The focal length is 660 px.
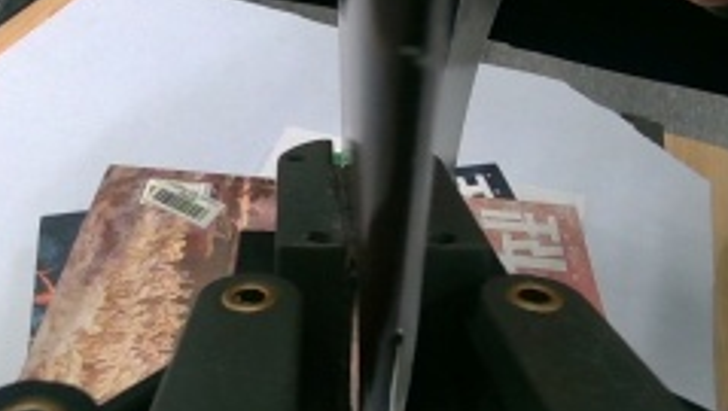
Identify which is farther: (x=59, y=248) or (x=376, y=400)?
(x=59, y=248)

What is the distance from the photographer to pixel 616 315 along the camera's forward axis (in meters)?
0.361

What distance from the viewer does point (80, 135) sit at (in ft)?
1.377

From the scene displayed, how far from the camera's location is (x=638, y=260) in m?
0.390

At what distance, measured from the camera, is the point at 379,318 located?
0.077 meters

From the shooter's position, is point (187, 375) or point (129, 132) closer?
point (187, 375)

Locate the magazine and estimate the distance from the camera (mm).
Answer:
(397, 71), 62 mm

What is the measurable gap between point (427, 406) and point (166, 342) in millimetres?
223

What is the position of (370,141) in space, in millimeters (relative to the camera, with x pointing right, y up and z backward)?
(0, 7, -68)

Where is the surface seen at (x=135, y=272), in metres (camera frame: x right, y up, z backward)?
(-0.110, -0.032, -0.311)

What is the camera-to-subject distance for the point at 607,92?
1680 mm

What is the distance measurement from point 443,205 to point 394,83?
36 mm

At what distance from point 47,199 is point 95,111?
0.085 metres

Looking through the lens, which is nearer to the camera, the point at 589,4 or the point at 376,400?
the point at 376,400

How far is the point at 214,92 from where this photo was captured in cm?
46.4

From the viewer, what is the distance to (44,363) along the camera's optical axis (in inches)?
10.72

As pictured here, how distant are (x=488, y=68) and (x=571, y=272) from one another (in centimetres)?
21.9

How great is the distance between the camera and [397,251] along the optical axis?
2.84 inches
